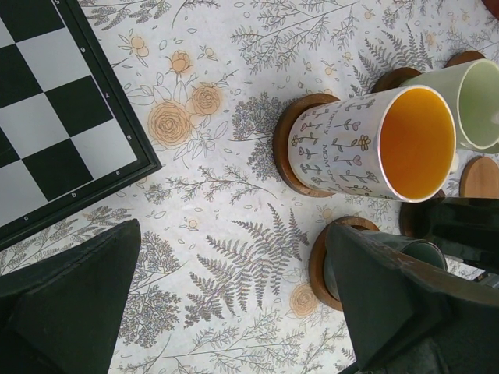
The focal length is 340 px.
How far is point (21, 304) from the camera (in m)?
0.068
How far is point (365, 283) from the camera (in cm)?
11.0
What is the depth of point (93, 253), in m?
0.102
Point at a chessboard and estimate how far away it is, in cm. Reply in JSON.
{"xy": [27, 142], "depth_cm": 23.5}
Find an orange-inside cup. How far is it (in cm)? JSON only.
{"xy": [418, 132], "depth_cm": 28.1}
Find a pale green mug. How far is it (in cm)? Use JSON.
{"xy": [482, 117], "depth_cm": 35.4}
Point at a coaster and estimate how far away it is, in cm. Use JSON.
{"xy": [312, 100], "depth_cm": 34.3}
